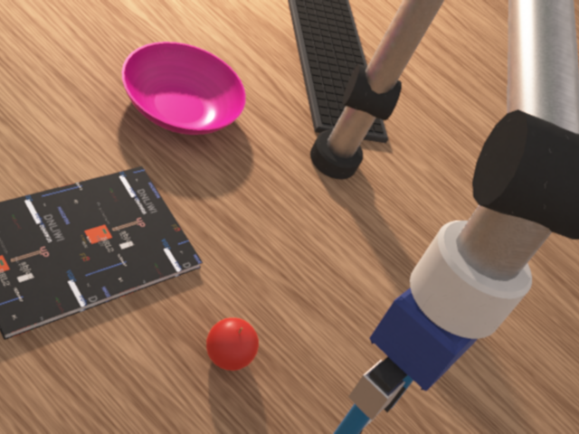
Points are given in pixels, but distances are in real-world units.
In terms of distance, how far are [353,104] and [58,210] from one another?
0.414 m

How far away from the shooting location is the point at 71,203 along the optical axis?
87.0cm

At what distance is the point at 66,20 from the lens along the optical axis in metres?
1.085

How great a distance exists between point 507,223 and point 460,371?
56.2 centimetres

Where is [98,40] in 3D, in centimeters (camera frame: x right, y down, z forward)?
(-29.4, -27.2, 108.2)

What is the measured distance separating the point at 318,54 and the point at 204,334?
59.7 cm

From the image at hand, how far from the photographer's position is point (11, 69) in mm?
987

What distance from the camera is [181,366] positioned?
0.800 metres

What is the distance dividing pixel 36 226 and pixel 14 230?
0.025 m

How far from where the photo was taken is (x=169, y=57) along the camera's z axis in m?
1.071

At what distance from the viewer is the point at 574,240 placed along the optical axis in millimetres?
1176

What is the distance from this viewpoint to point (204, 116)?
1053 mm

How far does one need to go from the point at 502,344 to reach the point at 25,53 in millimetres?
801

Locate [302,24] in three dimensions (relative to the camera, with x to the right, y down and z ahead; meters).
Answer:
(0.024, -0.349, 1.262)

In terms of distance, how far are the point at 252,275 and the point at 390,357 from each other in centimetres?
43.7

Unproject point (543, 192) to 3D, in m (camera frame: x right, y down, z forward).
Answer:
(0.142, -0.014, 0.383)

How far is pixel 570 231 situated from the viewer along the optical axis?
0.403 metres

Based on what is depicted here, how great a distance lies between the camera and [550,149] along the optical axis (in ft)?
1.249
